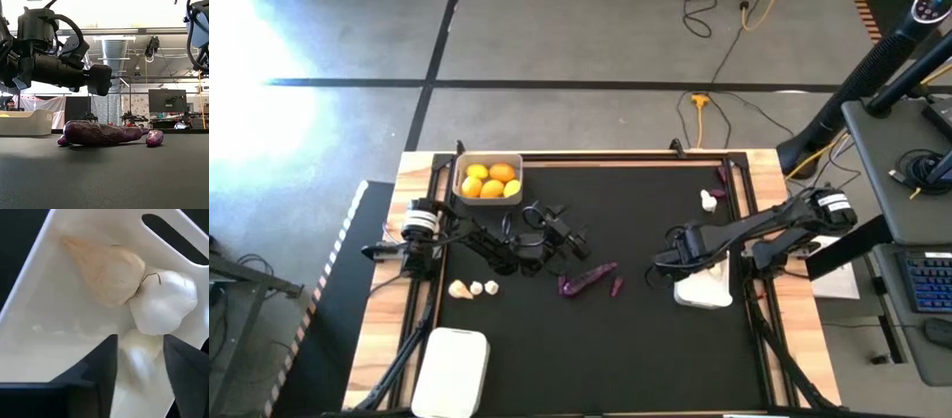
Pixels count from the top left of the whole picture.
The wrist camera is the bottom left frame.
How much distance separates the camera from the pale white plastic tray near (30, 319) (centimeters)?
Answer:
16cm, roughly.
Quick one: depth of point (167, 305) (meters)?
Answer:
Roughly 0.13m from the viewpoint.
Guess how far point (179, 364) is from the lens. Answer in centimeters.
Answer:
Its depth is about 8cm.
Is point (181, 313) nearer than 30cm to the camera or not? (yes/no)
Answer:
yes
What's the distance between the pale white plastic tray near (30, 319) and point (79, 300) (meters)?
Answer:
Estimated: 0.04m.
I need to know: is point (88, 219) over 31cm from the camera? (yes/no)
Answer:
no
